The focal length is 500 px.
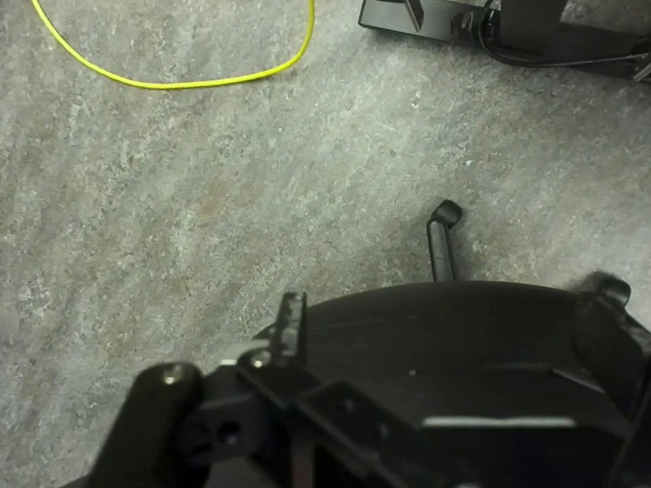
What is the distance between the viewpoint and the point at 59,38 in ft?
4.15

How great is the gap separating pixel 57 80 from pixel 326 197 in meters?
0.78

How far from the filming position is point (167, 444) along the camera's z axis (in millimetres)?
89

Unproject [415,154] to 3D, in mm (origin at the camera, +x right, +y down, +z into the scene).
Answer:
(181, -180, 996)

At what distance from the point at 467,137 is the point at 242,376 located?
92.6 centimetres

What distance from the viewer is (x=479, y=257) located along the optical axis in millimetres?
973

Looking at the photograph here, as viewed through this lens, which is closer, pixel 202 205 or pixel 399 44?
pixel 399 44

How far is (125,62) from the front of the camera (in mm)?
1213

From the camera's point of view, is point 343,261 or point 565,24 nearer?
point 565,24

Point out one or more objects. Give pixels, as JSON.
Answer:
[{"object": "yellow cable", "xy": [171, 85]}]

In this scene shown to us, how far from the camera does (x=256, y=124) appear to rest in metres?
1.11

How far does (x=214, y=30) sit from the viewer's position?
1124mm

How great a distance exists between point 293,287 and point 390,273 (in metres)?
0.22

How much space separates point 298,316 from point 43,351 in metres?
1.50

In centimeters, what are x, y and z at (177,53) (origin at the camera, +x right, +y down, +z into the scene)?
(-34.1, -44.1, 116.2)

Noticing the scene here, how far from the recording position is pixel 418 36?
0.96 meters

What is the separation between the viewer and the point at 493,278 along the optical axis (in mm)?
968

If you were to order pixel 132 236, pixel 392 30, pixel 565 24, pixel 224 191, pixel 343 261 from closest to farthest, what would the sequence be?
pixel 565 24 < pixel 392 30 < pixel 343 261 < pixel 224 191 < pixel 132 236
